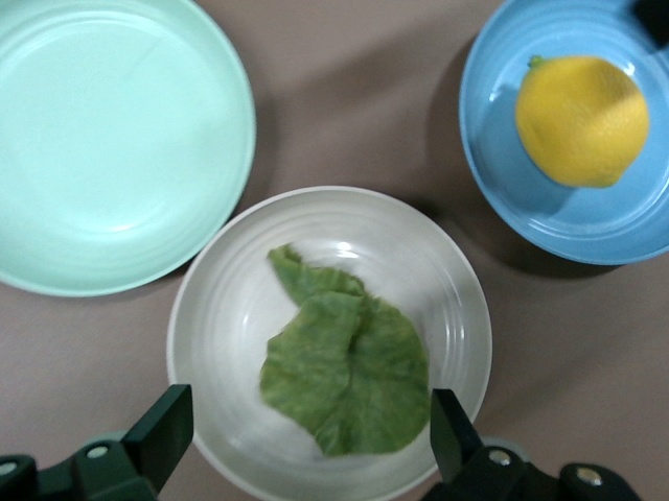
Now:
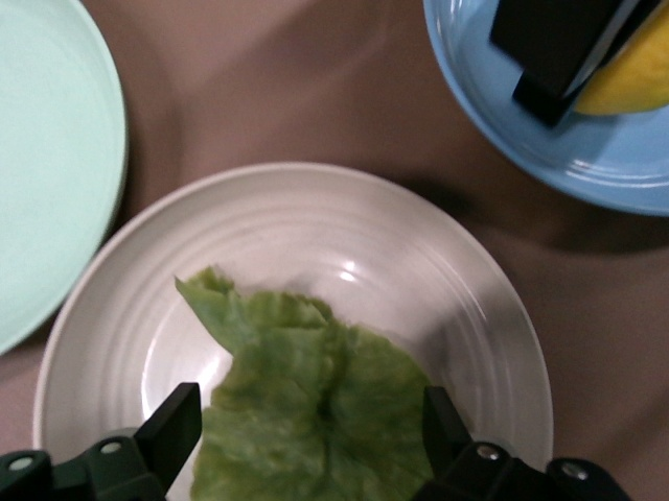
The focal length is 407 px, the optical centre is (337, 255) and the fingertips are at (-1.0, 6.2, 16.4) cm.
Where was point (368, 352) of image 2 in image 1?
[385, 316]
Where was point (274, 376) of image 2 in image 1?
[326, 322]
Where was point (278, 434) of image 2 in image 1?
[323, 358]
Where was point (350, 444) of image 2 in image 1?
[365, 370]
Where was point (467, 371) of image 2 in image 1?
[442, 336]
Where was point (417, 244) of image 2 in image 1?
[426, 252]
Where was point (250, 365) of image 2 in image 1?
[311, 313]
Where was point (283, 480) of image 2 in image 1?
[321, 387]
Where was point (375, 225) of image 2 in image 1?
[401, 235]
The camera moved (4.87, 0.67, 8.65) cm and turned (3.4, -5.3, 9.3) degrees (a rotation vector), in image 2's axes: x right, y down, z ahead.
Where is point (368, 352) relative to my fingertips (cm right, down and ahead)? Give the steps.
Match in image 1: (385, 316)
Lens distortion: small
With the camera's turn undone = (385, 316) rotated by (-3.4, 5.3, -9.3) degrees = (436, 330)
Shift in x = 436 - 368 = 68 px
Pixels from centre = 436 - 337 = 99 px
Depth = (focal length * move right - pixels from centre * move ahead) / shift = (407 * 4.87 - 99 * 8.65) / 68 = (1982.09 - 856.35) / 68 = 1125.74 / 68 = 16.6 cm
Right of the camera = (x - centre x) * depth / focal length = (368 - 337) * 16.6 / 407 = 1.3 cm
Down from the camera = (y - centre y) * depth / focal length = (352 - 255) * 16.6 / 407 = 4.0 cm
From the fingertips = (right, down, depth) - fingertips = (1.3, 4.0, 16.6) - (-1.0, 6.2, 16.4) = (2.3, -2.2, 0.2) cm
Between the fingers? no
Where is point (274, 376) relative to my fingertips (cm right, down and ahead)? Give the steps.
Match in image 1: (326, 322)
Lens distortion: small
With the camera's turn undone = (326, 322) rotated by (-3.4, 5.3, -9.3) degrees = (377, 345)
Shift in x = 377 - 274 = 103 px
Pixels from centre = 377 - 337 = 40 px
Depth = (focal length * move right - pixels from centre * move ahead) / shift = (407 * 4.87 - 40 * 8.65) / 103 = (1982.09 - 346) / 103 = 1636.09 / 103 = 15.9 cm
Right of the camera = (x - centre x) * depth / focal length = (274 - 337) * 15.9 / 407 = -2.5 cm
Down from the camera = (y - centre y) * depth / focal length = (376 - 255) * 15.9 / 407 = 4.7 cm
From the fingertips = (right, down, depth) - fingertips = (-2.5, 4.7, 15.9) - (-1.0, 6.2, 16.4) = (-1.5, -1.5, -0.5) cm
Between the fingers? maybe
